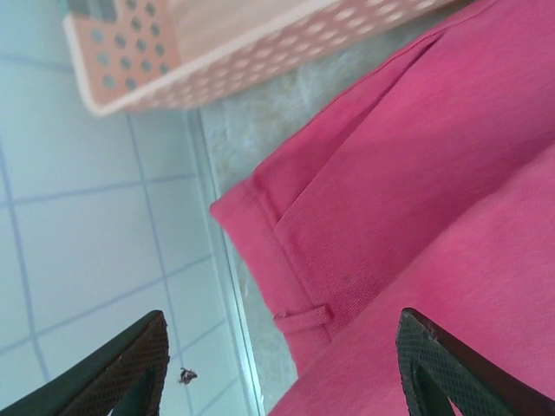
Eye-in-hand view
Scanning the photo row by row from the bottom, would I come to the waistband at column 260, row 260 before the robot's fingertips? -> no
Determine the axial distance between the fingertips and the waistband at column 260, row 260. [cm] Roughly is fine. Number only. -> 15
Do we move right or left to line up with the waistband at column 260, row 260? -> left
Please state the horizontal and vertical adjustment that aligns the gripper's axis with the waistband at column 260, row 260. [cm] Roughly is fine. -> left: 2; down: 8
